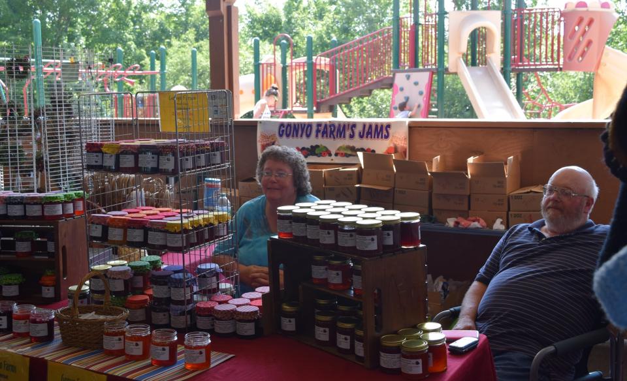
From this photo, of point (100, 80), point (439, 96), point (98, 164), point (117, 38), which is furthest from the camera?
point (117, 38)

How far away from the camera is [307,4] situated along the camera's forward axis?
30.7 m

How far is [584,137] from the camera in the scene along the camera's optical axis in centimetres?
460

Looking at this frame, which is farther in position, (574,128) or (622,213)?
(574,128)

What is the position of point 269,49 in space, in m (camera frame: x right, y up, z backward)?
(-1.96, 6.25, -30.20)

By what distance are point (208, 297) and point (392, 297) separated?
870mm

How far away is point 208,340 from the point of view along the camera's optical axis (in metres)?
2.35

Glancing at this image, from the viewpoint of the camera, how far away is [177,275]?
268 centimetres

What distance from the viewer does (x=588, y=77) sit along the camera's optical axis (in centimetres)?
2281

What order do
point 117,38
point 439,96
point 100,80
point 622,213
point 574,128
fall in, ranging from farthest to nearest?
1. point 117,38
2. point 439,96
3. point 100,80
4. point 574,128
5. point 622,213

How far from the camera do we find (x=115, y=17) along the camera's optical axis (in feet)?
89.7

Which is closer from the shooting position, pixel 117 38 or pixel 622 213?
pixel 622 213

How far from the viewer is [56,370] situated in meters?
2.41

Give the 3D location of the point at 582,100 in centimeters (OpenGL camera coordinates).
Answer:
(904, 302, -2289)

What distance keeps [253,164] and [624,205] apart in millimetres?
5136

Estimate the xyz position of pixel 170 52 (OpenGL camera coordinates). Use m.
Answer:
(-5.94, 5.72, -28.19)

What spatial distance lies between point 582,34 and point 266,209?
9021mm

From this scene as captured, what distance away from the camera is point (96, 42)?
86.7ft

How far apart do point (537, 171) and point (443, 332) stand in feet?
8.32

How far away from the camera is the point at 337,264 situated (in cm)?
241

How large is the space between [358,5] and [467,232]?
26195 millimetres

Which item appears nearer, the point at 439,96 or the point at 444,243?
the point at 444,243

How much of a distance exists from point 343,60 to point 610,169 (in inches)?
454
